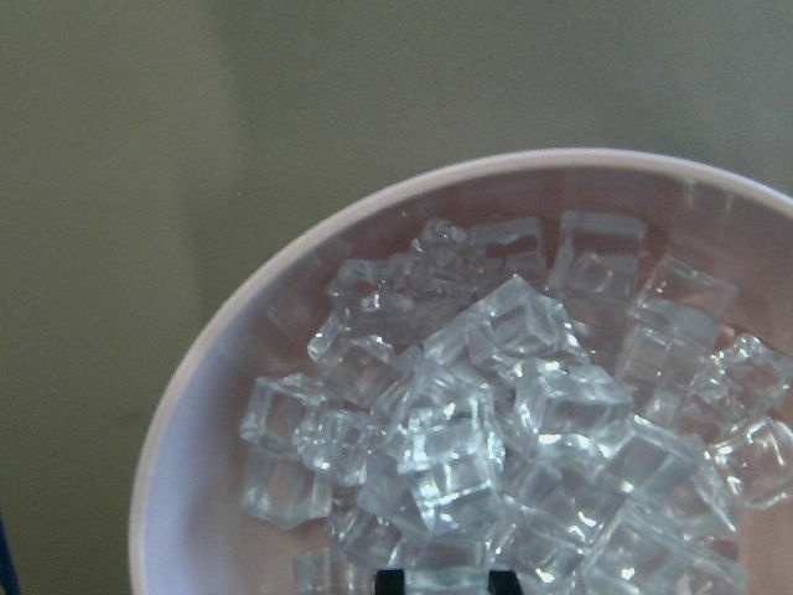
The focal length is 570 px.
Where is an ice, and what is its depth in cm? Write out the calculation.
Location: (285, 495)
Edges: (244, 483), (331, 500)
Apparent size = sqrt((331 - 244)^2 + (500 - 483)^2) = 89 px
Real size: about 2.9 cm
Distance from the camera = focal length * real size / apparent size = 570 * 2.9 / 89 = 18.6 cm
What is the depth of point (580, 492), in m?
0.16
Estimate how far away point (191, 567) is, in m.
0.16
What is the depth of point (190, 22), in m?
0.20
